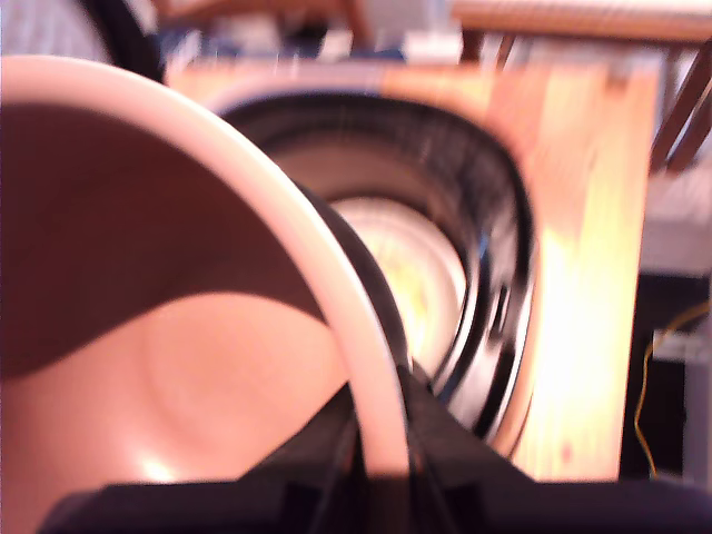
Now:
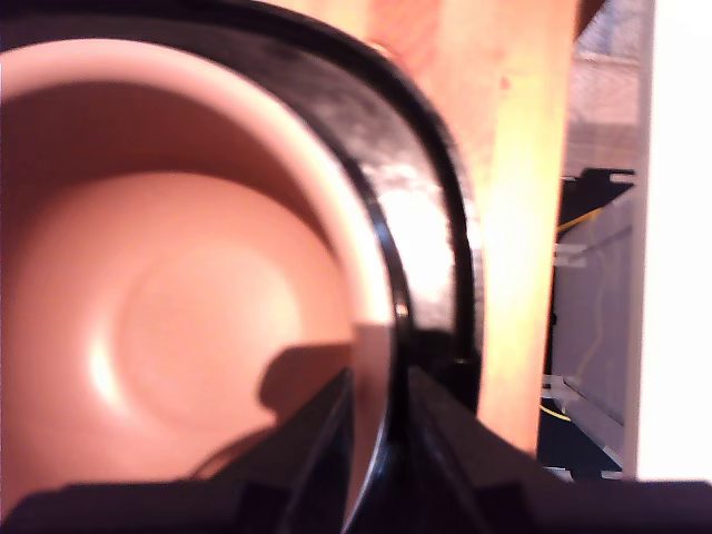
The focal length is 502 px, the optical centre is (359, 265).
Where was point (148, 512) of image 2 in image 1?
on the gripper
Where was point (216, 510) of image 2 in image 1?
on the gripper
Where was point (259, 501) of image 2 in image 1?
on the gripper
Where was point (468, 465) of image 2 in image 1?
on the gripper
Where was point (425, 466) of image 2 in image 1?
on the gripper
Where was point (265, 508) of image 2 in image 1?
on the gripper
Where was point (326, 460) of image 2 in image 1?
on the gripper
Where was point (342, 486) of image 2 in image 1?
on the gripper
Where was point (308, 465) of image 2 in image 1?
on the gripper
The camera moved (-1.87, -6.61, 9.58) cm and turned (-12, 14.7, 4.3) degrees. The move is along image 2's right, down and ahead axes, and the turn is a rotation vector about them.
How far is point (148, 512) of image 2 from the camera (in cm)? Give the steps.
In image 1: it moves with the camera, so can't triangulate
Estimated depth ≈ 5.5 cm
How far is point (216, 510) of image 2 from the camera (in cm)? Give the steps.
In image 1: it moves with the camera, so can't triangulate
Estimated depth ≈ 5.5 cm
